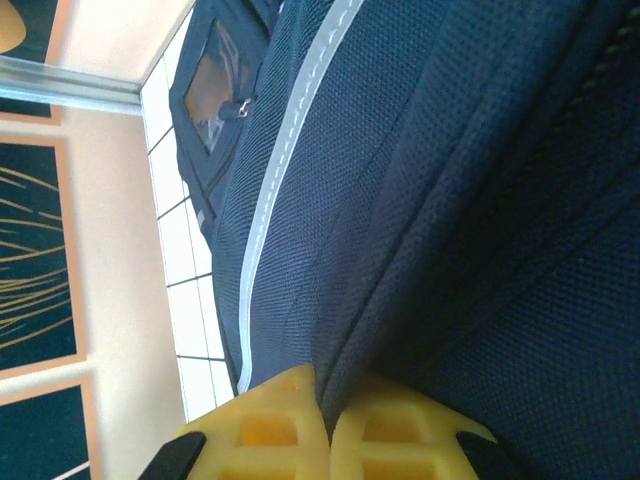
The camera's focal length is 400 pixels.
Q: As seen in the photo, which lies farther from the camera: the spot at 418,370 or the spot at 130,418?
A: spot at 130,418
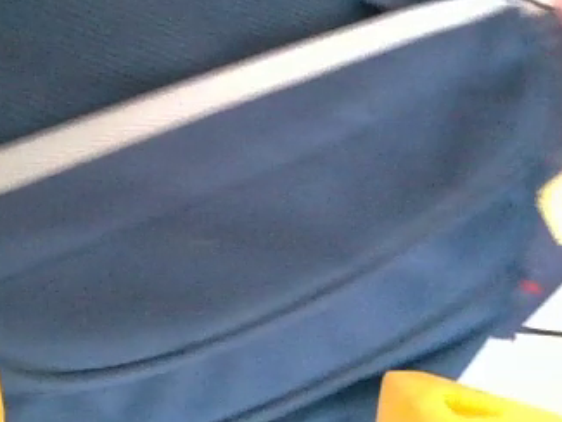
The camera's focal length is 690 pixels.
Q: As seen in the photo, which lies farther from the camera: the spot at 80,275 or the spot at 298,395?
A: spot at 298,395
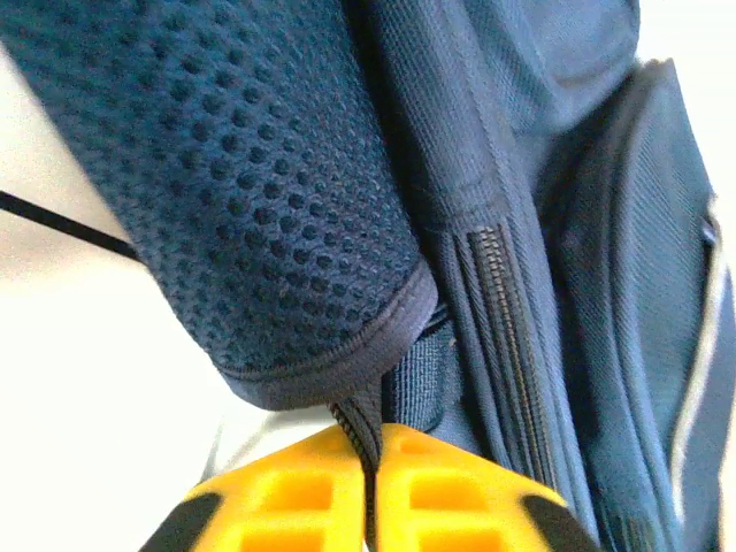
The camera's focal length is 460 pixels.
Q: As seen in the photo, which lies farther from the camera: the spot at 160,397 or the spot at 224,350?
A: spot at 160,397
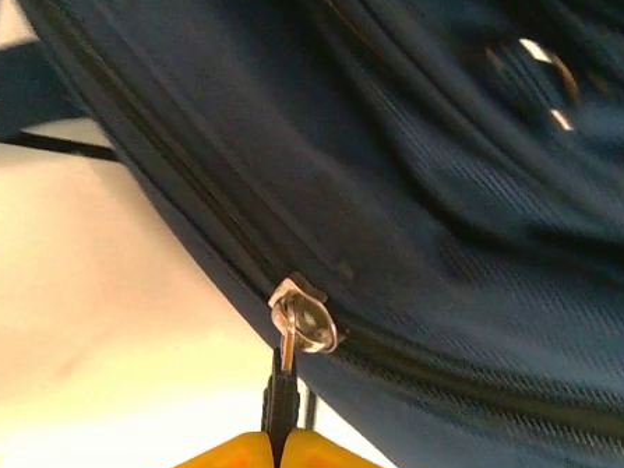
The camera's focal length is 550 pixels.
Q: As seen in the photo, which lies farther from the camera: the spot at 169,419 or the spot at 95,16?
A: spot at 169,419
